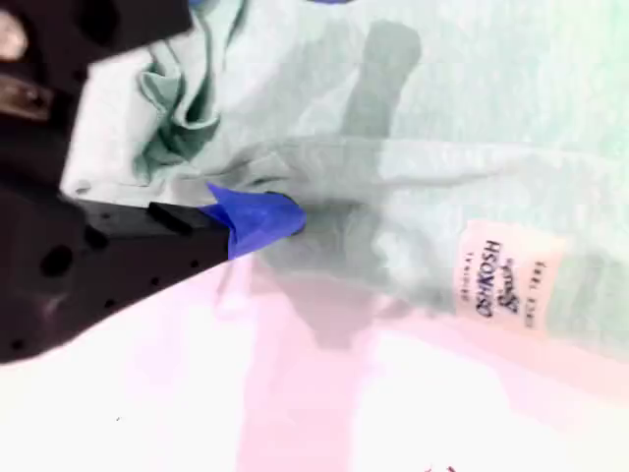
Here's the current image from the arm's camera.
Question: Tell me how far into the scene the surface at column 529, row 454 sits, measured from the camera. Tell me briefly.
Answer: Roughly 10.4 centimetres from the viewpoint.

Question: More than 7.3 centimetres between the camera and the surface at column 434, row 386?
Answer: Yes.

Question: closest to cam between the surface at column 492, row 439 and the surface at column 316, row 440? Answer in a sentence.
Answer: The surface at column 492, row 439 sits closer.

Question: Of the surface at column 245, row 271 and the surface at column 400, row 359, is the latter farther from the camera?
Answer: No.

